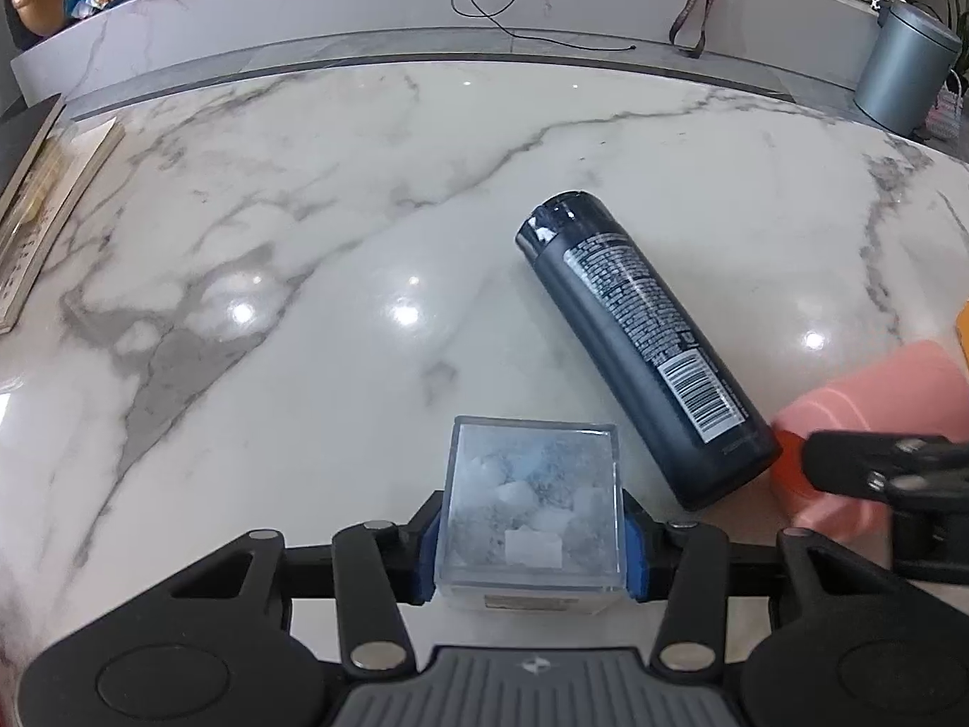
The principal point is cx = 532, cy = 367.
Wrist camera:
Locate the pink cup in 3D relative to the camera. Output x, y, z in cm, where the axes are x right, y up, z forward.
(12.8, -0.5, 14.4)
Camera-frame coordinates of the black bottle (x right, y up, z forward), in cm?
(5.3, -2.0, 15.6)
